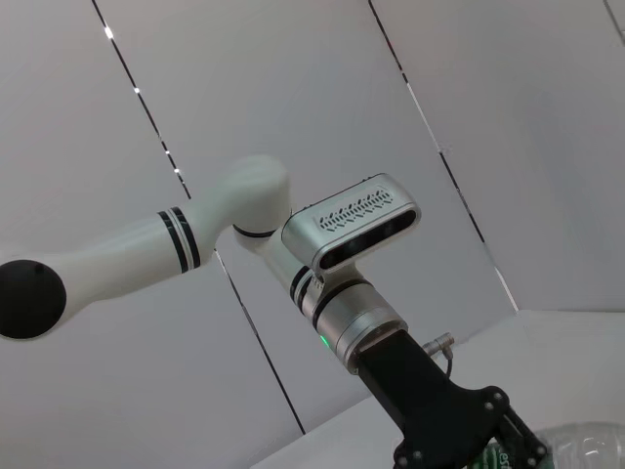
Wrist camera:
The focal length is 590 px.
**Find the distance between point (292, 52) and the camera. I need it in centimeters. Roughly is fine. Write numbers in words.**
ninety-four centimetres

**the camera and point (607, 357) more than 50 centimetres apart? Answer yes or no.**
yes

**Estimate the distance that separates point (294, 32) and point (610, 370). I need it in centimeters. Roughly is fine. Write numbers in words.**
sixty-five centimetres

**So how far away from us is point (207, 304) in this picture? I need it in centimeters. Roughly is fine. Write numbers in words.**
eighty-nine centimetres

**What distance is point (123, 167) from the camera at? I need it in centimeters. Roughly is fine. Write numbers in words.**
eighty-seven centimetres

**Estimate the distance that separates point (432, 315) and point (123, 167). I need it in centimeters. Roughly is fine. Write numbers in words.**
fifty-three centimetres

**How far into the scene is point (610, 370), counting from the camera? I need it in centimeters. Roughly is fine. Write numbers in words.**
sixty-two centimetres

